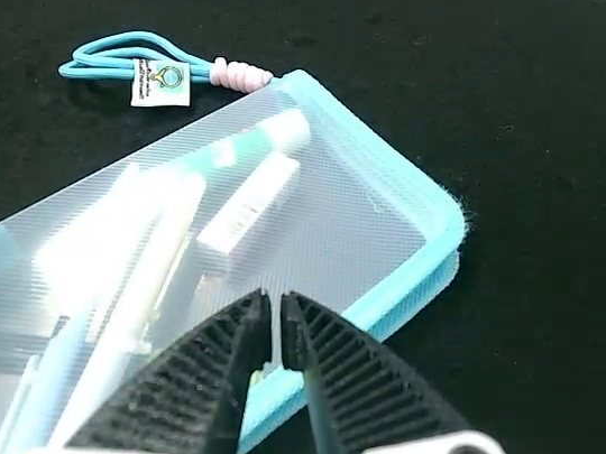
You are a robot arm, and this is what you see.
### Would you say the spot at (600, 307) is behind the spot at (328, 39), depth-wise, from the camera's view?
No.

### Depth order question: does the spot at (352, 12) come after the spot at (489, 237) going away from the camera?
Yes.

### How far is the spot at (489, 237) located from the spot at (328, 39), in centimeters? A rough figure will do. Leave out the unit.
16

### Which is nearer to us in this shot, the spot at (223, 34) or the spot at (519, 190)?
spot at (519, 190)

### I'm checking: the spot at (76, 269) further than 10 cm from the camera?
Yes.

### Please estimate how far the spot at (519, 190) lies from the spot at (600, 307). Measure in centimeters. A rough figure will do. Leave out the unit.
7

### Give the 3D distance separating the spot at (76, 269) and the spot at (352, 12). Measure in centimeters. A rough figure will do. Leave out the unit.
23

